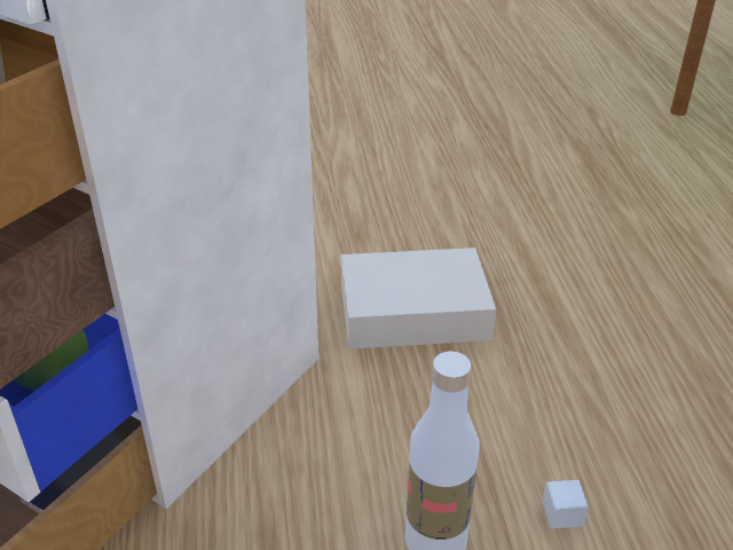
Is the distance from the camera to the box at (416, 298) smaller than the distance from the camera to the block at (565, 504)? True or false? False.
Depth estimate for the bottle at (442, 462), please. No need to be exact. Approximately 28 inches.
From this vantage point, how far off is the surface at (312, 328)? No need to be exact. Approximately 39 inches.
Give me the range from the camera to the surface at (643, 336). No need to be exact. Approximately 42 inches.
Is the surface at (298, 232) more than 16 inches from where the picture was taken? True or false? True.
